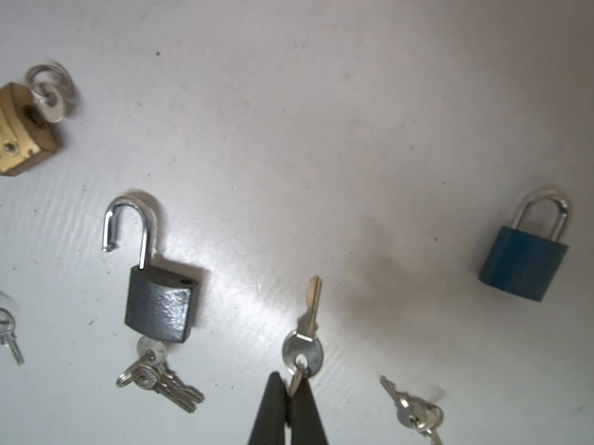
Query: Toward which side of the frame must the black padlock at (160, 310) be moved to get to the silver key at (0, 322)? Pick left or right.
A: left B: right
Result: A: left
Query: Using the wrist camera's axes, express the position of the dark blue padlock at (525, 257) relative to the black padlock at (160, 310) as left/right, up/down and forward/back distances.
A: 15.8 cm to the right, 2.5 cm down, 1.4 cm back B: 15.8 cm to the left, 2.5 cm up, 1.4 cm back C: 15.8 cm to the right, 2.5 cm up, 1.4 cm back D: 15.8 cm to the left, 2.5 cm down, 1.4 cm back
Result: C: 15.8 cm to the right, 2.5 cm up, 1.4 cm back
